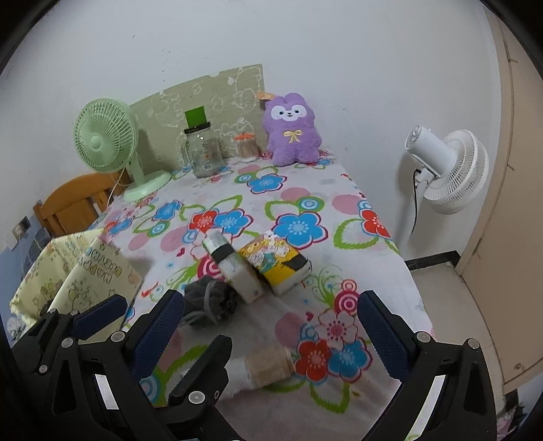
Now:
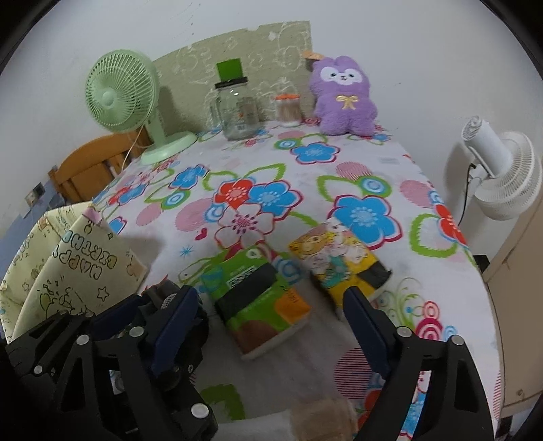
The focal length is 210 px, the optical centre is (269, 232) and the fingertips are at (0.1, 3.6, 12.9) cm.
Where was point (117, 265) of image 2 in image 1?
[122, 274]
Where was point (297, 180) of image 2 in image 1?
[250, 207]
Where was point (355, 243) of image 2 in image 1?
[282, 244]
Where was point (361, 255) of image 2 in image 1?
[286, 251]
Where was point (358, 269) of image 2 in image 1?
[283, 259]
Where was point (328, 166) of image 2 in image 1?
[275, 193]
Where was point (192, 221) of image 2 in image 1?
[173, 243]
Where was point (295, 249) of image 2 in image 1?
[243, 252]
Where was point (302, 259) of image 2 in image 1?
[247, 258]
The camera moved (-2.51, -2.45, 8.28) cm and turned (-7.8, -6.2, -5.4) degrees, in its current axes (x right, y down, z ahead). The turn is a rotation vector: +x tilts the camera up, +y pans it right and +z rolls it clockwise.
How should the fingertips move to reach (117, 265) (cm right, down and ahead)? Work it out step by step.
In image 1: (122, 274)
Lens distortion: too large to triangulate
Estimated depth ≈ 15.4 cm
Right of the camera ≈ -14.1 cm
Down from the camera ≈ 3.0 cm
Offset = (right, down, depth) − fingertips = (-14.1, 3.0, 15.4) − (0.1, 3.6, 12.9) = (-14.2, -0.6, 2.5) cm
Between the fingers? no
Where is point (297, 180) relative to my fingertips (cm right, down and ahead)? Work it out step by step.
In image 1: (250, 207)
Lens distortion: small
With the camera's turn undone = (250, 207) rotated by (7.8, 6.2, 5.4) degrees = (276, 177)
Shift in x = 276 − 297 = -21 px
Pixels from centre = 276 − 269 = 7 px
Depth = (focal length × move right − pixels from centre × move ahead) / shift = (210 × (-2.51) − 7 × 8.28) / (-21) = (-527.1 − 57.96) / (-21) = -585.06 / (-21) = 27.9 cm
Right of the camera ≈ 3.7 cm
Down from the camera ≈ -7.2 cm
Offset = (right, down, depth) − fingertips = (3.7, -7.2, 27.9) − (0.1, 3.6, 12.9) = (3.6, -10.8, 15.0) cm
Between the fingers? no
